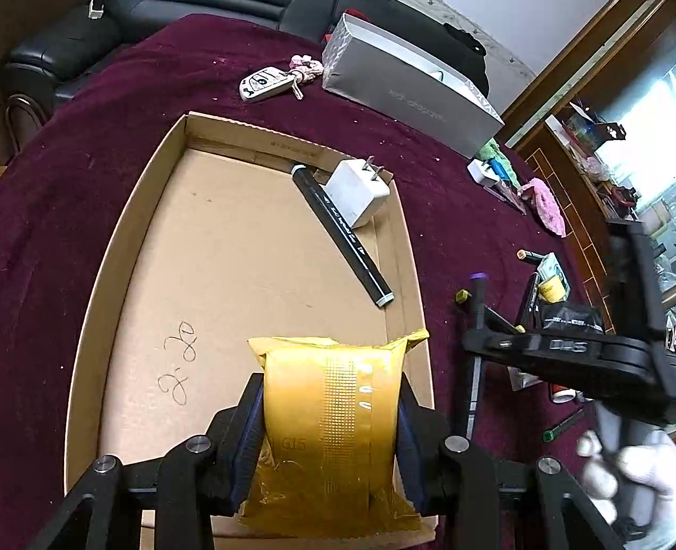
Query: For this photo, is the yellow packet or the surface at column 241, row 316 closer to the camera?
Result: the yellow packet
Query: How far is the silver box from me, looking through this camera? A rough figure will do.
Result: ~425 mm
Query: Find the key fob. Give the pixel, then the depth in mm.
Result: column 265, row 84, 340 mm
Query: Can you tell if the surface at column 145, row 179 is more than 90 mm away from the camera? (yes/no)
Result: yes
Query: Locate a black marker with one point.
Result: column 344, row 234
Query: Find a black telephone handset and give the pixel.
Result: I can't see the black telephone handset here.
